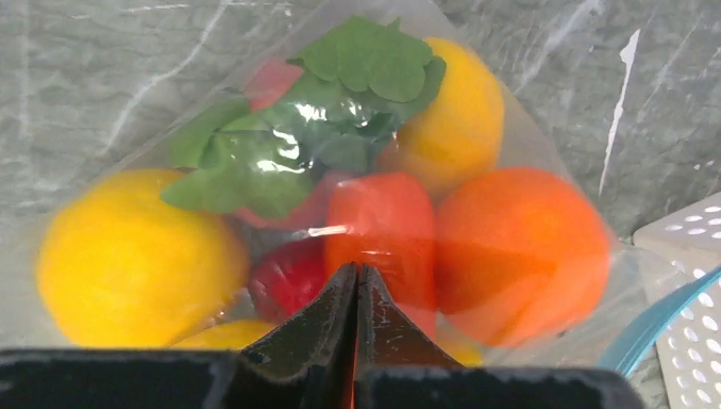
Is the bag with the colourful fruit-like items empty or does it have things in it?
It has several things in it.
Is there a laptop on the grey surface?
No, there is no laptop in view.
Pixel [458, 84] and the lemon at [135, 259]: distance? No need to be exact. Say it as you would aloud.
fourteen centimetres
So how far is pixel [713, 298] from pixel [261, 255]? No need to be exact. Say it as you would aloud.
twenty-three centimetres
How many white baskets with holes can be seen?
There is one white basket with holes.
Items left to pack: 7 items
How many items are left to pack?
There are 7 items left to pack.
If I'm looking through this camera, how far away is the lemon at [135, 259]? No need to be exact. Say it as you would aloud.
sixteen centimetres
